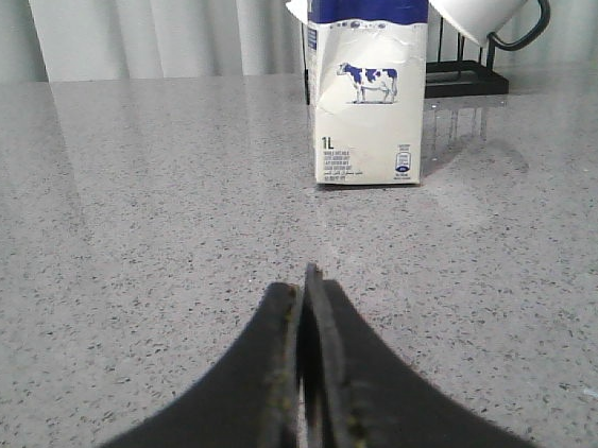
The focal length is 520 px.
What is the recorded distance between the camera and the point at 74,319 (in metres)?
0.258

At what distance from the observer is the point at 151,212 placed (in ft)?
1.180

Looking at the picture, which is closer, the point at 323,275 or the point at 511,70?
the point at 323,275

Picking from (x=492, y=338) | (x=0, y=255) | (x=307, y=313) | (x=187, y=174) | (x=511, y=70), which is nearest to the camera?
(x=307, y=313)

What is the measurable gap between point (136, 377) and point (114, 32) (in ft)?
2.160

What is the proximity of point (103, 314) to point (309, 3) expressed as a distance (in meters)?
0.236

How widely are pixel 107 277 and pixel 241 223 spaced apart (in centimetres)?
8.8

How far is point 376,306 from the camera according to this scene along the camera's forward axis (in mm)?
253

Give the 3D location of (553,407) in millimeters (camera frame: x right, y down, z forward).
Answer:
(93, 67, 195)

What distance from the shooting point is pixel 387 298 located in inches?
10.12

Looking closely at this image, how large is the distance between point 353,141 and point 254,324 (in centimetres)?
27.2

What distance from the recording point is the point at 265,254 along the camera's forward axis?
0.301 meters

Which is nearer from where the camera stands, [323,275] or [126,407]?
[126,407]

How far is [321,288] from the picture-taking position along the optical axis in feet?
0.380

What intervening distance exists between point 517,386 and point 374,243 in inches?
4.72

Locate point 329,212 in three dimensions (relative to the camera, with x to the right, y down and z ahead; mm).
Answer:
(20, -7, 344)

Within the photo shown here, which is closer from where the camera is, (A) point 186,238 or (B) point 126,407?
(B) point 126,407

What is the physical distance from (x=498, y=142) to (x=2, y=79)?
0.713m

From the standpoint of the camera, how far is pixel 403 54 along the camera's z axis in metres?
0.326

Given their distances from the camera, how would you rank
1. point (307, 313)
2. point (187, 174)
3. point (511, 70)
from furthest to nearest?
point (511, 70), point (187, 174), point (307, 313)

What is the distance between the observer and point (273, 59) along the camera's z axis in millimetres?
761

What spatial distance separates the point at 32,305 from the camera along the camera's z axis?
271 millimetres

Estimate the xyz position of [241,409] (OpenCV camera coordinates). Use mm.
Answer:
(-7, 24, 69)
